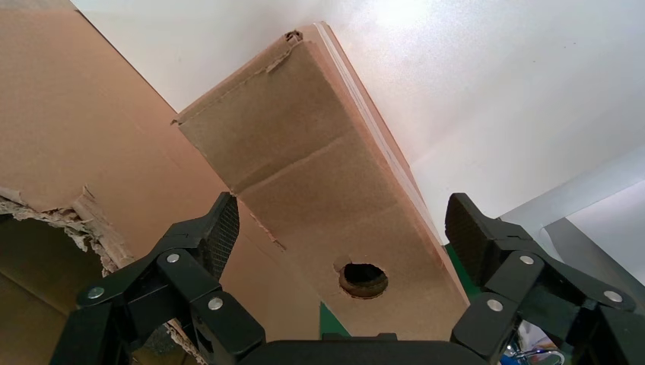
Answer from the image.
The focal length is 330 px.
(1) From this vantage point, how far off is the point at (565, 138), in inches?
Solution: 15.0 in
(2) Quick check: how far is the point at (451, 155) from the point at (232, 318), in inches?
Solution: 14.2 in
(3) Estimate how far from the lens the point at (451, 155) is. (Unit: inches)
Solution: 15.4 in
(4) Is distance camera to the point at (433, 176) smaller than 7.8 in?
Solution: no
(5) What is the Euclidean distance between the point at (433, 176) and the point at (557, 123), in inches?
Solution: 5.7 in
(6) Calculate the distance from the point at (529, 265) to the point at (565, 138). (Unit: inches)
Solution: 14.2 in
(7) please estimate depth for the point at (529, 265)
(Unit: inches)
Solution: 4.0 in
